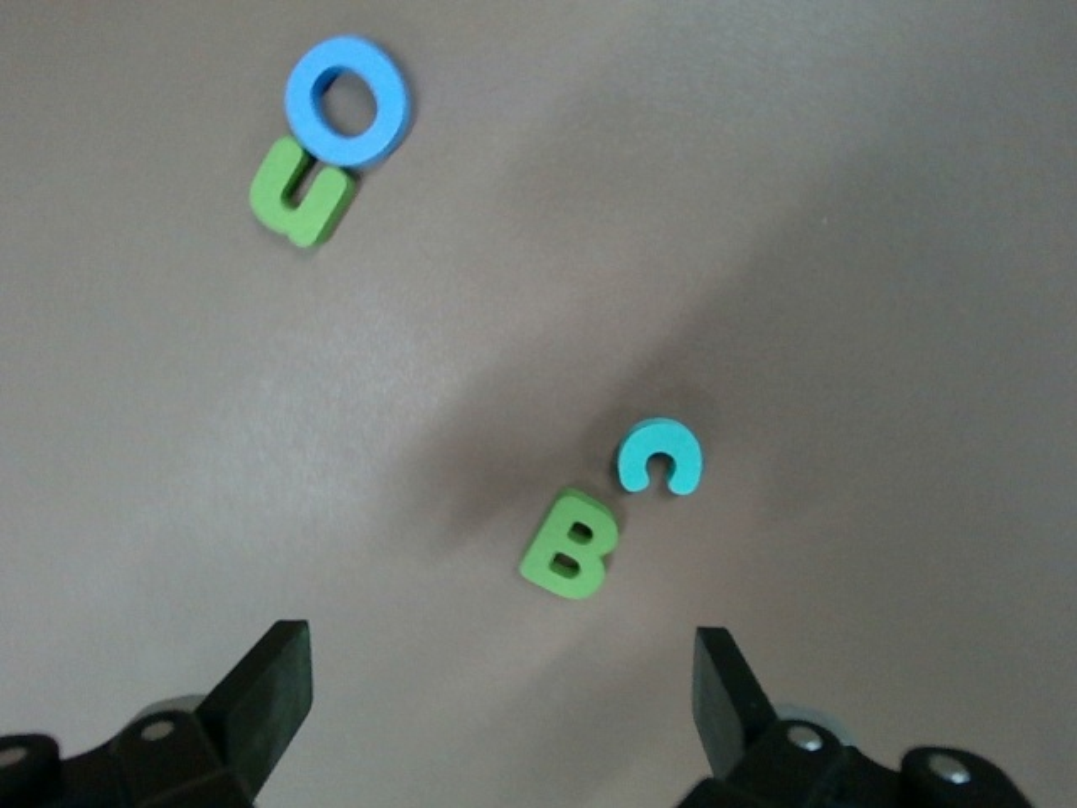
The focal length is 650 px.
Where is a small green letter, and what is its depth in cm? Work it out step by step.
Position in the image: (574, 539)
Edge pixels: (551, 591), (598, 502)
Apparent span = √((598 - 551)² + (591 - 502)²) = 101 px
True span ≈ 3.2 cm
Distance from the camera = focal length × true span / apparent span = 650 × 3.2 / 101 = 20.6 cm
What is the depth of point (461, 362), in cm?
19.6
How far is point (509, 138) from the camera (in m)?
0.184
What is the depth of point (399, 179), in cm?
18.7
